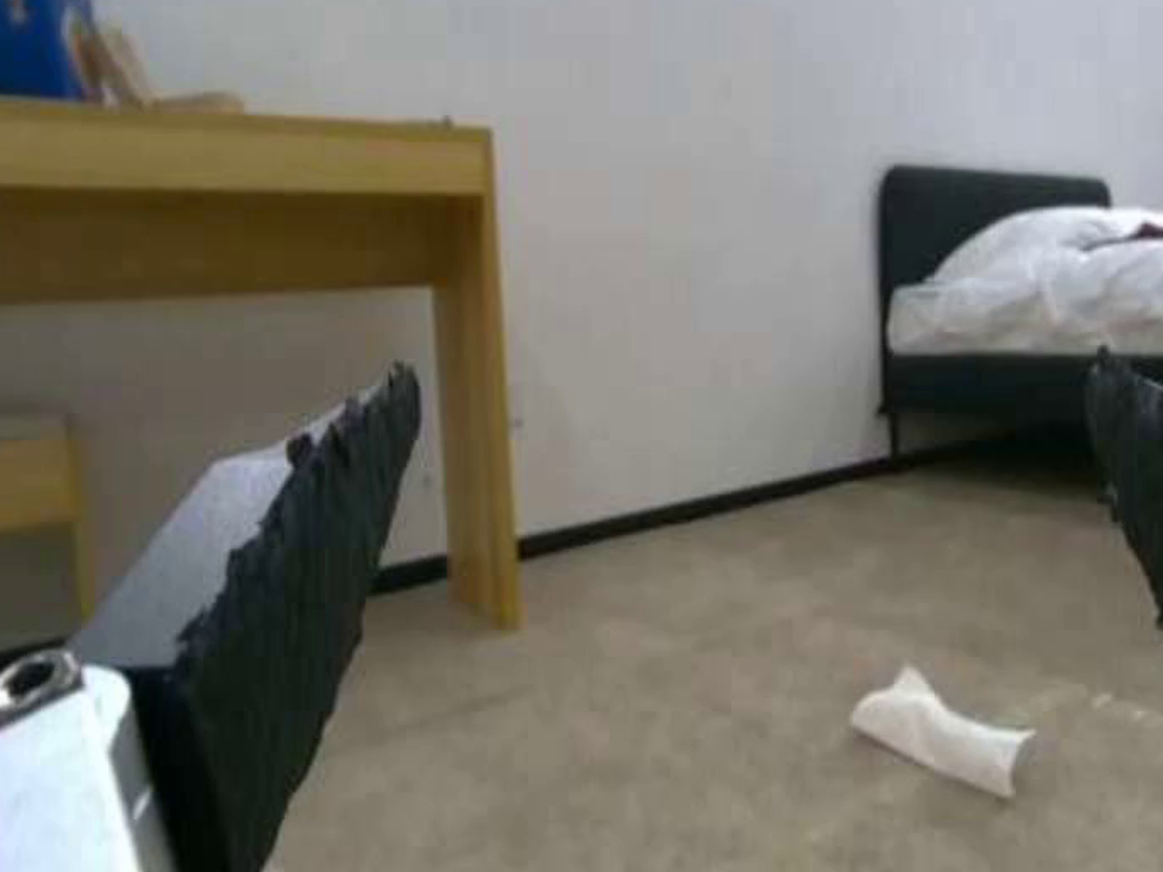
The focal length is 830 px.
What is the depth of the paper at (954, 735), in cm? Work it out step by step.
True size ≈ 22.1 cm
Opposite edges: (872, 692), (1015, 767)
Size in pixels = √((1015 − 872)² + (767 − 692)²) = 161 px
Depth = focal length × true size / size in pixels = 830 × 22.1 / 161 = 113.9 cm
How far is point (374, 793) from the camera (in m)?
1.146
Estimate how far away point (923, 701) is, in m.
1.141
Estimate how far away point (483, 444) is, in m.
1.749
